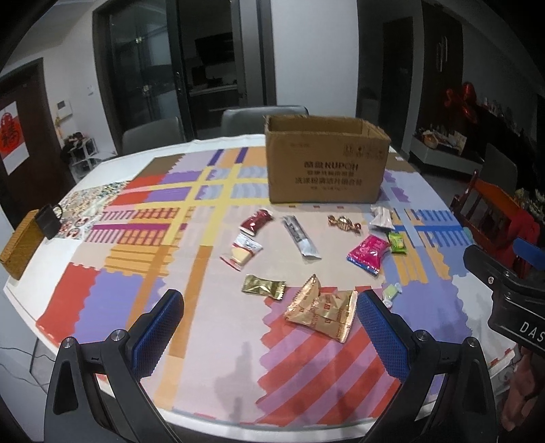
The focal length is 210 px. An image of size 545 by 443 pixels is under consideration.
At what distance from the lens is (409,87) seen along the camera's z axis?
179.9 centimetres

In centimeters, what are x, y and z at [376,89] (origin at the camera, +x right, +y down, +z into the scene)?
(182.3, -244.1, 264.9)

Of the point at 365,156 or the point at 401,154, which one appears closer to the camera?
the point at 365,156

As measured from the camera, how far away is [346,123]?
425mm

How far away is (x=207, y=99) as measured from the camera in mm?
2886

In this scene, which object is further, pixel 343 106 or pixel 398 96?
pixel 398 96

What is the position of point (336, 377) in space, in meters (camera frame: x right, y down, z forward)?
(0.077, 0.169, 0.192)

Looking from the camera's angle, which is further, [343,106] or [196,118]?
[196,118]

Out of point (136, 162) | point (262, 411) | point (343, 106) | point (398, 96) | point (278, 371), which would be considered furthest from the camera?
point (398, 96)

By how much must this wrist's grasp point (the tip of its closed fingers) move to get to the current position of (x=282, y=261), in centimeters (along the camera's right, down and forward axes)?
(2.0, 1.2, 19.3)

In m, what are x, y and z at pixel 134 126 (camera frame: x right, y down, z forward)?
(-1.296, -1.008, 1.506)

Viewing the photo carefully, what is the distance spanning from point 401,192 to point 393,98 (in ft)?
10.251

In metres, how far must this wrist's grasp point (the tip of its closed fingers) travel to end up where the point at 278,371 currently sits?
0.147

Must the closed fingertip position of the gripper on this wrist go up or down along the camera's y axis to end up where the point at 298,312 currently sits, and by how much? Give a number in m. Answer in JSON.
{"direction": "down", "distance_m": 0.062}

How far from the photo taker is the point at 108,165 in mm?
789

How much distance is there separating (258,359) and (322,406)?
0.319 feet

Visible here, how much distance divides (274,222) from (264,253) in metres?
0.075

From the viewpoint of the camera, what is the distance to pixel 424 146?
1.733 m

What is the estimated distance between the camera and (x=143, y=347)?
0.063m

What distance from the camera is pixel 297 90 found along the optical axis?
1229 millimetres

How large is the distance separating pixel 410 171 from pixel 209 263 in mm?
631

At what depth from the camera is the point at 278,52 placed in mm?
1034

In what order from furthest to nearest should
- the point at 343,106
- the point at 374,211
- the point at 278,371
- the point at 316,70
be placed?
the point at 343,106 > the point at 316,70 > the point at 374,211 > the point at 278,371

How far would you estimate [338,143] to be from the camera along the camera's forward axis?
0.327 metres

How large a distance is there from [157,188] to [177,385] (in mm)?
505

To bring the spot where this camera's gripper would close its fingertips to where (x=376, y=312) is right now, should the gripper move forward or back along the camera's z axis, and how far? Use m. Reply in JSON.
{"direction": "back", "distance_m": 0.046}

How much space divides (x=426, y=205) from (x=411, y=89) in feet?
8.607
